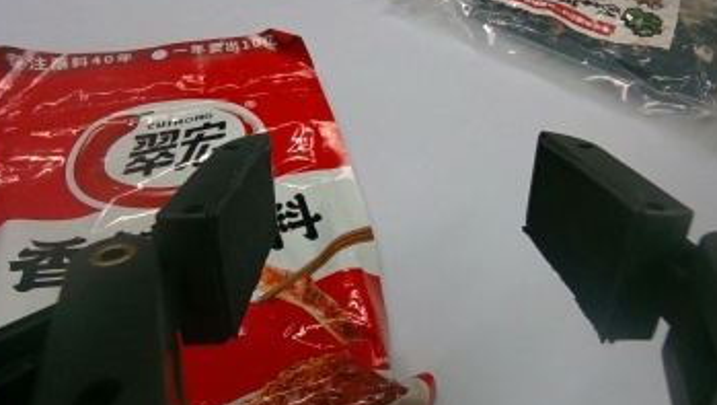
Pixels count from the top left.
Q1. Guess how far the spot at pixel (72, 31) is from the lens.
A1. 0.271 metres

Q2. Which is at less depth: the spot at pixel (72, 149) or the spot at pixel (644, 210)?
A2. The spot at pixel (644, 210)

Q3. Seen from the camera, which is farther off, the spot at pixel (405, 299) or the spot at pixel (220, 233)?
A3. The spot at pixel (405, 299)

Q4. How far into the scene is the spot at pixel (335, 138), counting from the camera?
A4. 0.220 metres

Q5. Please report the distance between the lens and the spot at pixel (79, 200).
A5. 0.188 metres

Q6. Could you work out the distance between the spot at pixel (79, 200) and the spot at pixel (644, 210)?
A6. 0.200 metres

